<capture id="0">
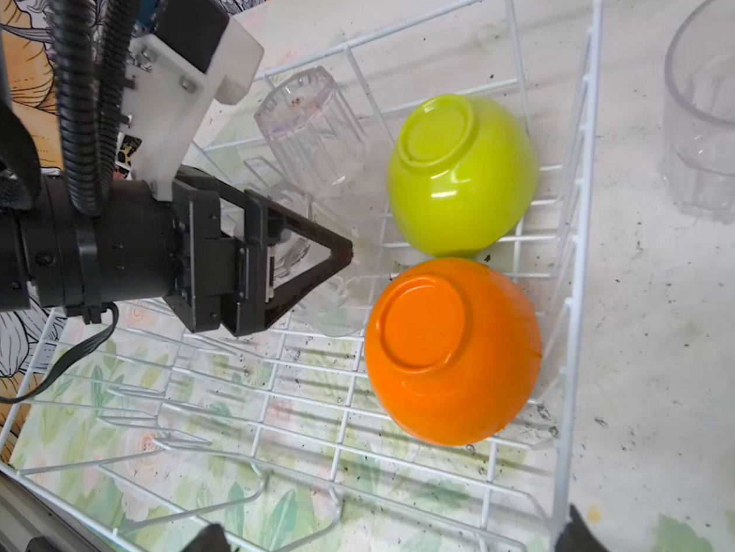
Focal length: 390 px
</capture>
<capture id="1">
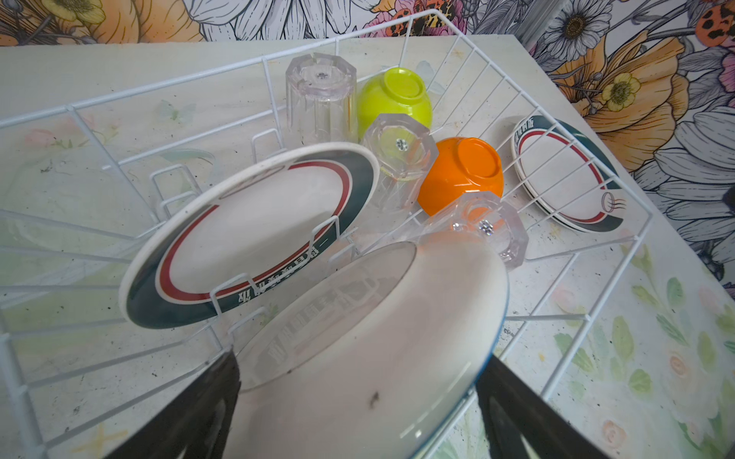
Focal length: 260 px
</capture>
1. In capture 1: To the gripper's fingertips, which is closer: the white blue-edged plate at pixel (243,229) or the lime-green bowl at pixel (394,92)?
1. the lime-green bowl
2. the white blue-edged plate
2. the white blue-edged plate
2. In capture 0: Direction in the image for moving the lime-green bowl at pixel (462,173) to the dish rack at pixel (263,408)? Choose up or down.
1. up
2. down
2. down
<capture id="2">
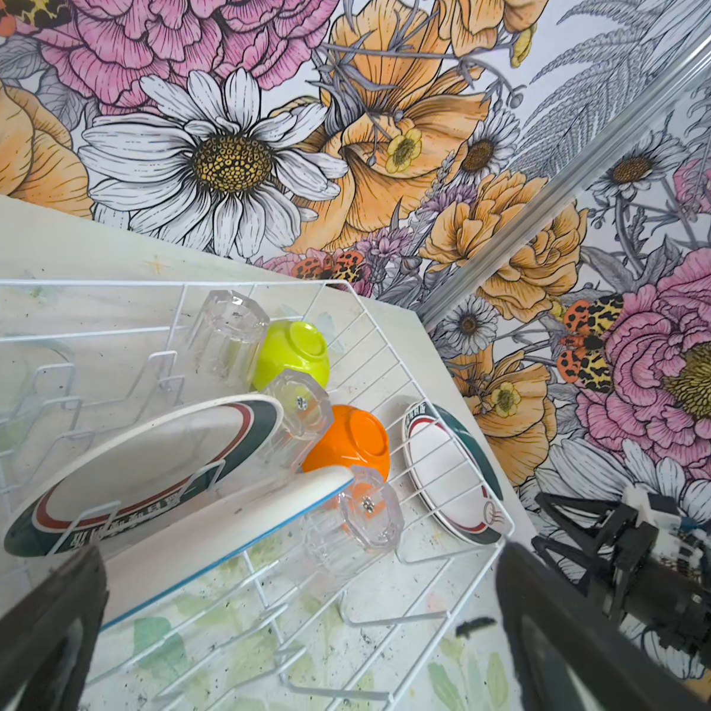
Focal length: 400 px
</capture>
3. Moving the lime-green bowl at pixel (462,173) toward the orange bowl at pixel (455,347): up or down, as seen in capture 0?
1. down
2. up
1. down
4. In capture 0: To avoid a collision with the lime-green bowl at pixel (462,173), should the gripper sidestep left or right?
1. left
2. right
1. left
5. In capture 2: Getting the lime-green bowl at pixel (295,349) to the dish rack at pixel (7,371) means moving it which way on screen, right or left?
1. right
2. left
2. left
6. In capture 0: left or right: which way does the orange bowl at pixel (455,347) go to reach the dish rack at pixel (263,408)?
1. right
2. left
2. left
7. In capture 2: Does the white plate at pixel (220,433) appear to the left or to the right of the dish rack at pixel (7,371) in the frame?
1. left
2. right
2. right
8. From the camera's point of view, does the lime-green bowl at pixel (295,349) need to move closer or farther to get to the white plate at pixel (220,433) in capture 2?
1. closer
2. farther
1. closer
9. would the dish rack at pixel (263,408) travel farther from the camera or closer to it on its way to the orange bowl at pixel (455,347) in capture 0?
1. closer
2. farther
1. closer
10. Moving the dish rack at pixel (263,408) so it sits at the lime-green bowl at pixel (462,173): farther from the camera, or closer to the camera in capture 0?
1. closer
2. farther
1. closer
